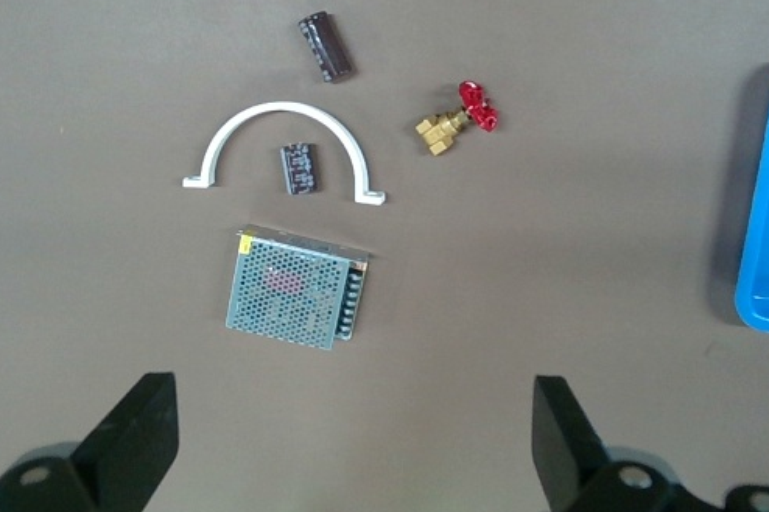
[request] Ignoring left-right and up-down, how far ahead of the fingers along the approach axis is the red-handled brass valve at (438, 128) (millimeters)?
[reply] Around 415 mm forward.
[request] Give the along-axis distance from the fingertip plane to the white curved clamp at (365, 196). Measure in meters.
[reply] 0.426 m or so.
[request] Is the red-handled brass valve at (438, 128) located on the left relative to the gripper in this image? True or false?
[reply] false
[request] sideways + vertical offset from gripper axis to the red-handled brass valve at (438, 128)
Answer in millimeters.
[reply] Move 53 mm right and 76 mm up.
